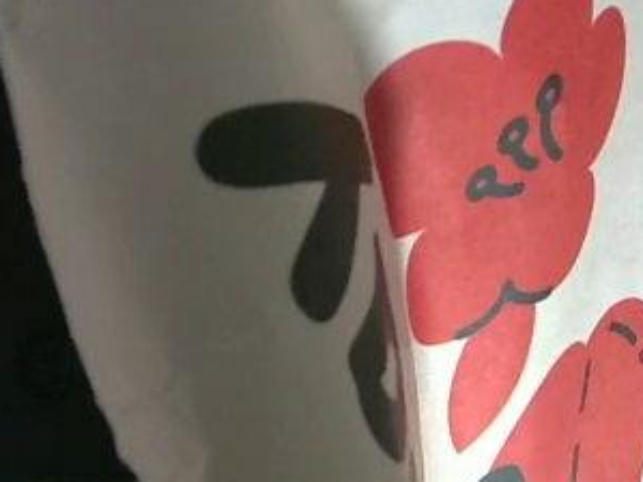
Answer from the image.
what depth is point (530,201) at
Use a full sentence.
The distance between the camera and point (530,201) comes out to 9.6 cm.
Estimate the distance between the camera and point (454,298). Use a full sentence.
Along the camera's viewing axis, point (454,298) is 9.0 cm out.
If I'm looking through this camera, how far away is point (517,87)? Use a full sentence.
The distance between the camera and point (517,87) comes out to 8.8 cm.
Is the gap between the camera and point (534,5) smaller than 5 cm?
No.
